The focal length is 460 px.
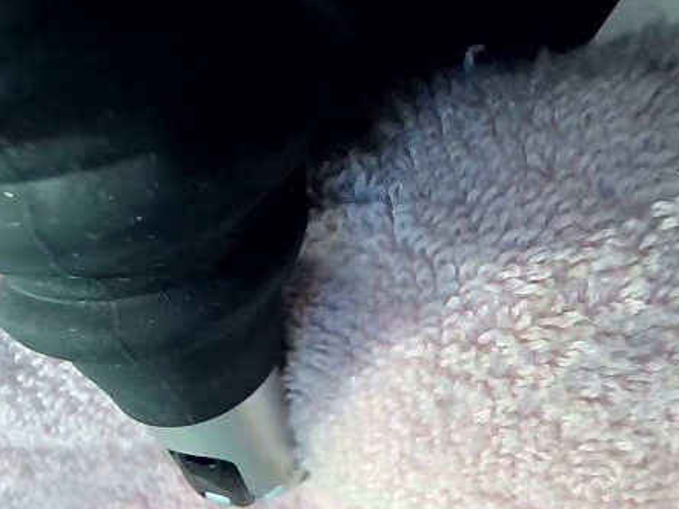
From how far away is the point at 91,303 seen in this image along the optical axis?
6.2 centimetres

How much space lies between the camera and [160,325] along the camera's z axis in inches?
2.41

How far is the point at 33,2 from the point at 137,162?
1.9 centimetres

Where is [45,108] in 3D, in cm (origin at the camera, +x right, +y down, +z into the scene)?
(-3.2, -1.6, 5.2)

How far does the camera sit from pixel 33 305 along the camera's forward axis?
64mm

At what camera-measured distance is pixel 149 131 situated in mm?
59

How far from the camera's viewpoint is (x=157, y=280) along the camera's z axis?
6.1 cm

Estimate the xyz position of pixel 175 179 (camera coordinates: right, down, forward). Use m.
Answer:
(-0.021, -0.010, 0.062)

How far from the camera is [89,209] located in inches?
2.42

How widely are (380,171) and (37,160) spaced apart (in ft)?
0.155

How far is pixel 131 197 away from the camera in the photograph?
6.1 cm

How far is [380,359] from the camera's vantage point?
0.081 meters

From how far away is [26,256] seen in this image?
63 mm

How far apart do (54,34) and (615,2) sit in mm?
85

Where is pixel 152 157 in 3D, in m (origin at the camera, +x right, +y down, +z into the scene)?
(-0.024, -0.012, 0.060)
